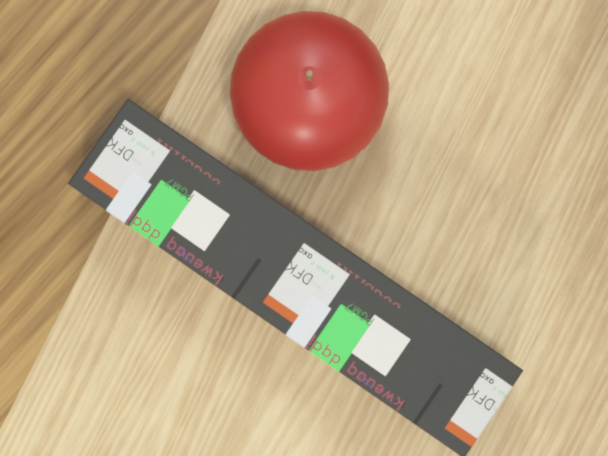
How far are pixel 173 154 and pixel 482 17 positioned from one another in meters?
0.157

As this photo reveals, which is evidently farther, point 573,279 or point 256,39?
point 573,279

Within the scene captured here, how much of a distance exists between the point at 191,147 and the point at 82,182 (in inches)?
1.92

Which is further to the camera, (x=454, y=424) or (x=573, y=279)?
(x=573, y=279)

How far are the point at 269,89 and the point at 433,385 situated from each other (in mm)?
141

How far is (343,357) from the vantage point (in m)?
0.599

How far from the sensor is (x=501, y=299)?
63.9 cm

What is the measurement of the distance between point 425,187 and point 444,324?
0.240 ft

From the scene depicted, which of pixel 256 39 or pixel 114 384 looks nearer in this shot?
pixel 256 39

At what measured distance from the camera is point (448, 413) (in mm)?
597

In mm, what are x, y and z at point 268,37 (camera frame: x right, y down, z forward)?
(-15, -79, 594)

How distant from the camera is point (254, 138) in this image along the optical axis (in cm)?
60.2

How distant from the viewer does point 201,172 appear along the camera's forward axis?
605 mm

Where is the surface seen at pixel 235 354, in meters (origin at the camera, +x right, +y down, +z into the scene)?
(-0.031, 0.056, 0.638)

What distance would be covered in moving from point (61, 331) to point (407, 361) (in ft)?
0.516

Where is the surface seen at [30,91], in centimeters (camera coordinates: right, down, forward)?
(-12.4, -6.2, 64.7)

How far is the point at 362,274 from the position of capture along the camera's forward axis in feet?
1.974

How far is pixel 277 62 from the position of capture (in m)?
0.586

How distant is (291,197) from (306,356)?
72 millimetres

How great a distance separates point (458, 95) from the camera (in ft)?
2.120

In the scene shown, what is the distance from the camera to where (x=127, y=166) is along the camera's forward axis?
0.605 metres
